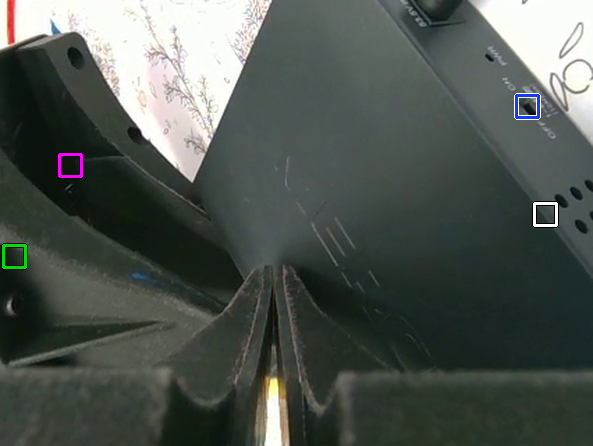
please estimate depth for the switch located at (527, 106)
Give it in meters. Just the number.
0.099
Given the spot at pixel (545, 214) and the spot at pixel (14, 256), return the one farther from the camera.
spot at pixel (14, 256)
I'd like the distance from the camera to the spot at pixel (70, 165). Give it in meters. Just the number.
0.182
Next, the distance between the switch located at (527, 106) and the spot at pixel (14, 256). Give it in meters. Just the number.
0.134
